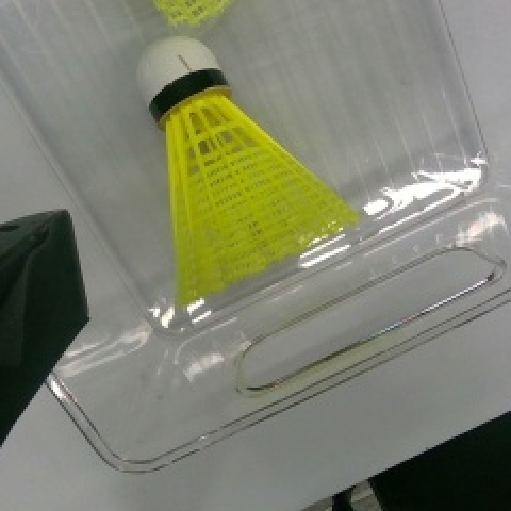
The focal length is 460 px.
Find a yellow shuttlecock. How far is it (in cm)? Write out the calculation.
Position in the image: (256, 207)
Opposite edges: (164, 41), (271, 265)
Size in the image = √((271 − 164)² + (265 − 41)²) = 248 px
Actual size ≈ 7.5 cm
Depth = focal length × actual size ÷ size in the image = 460 × 7.5 ÷ 248 = 13.9 cm
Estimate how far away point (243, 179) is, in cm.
14.2
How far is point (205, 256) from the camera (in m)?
0.142
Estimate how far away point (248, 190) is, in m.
0.142
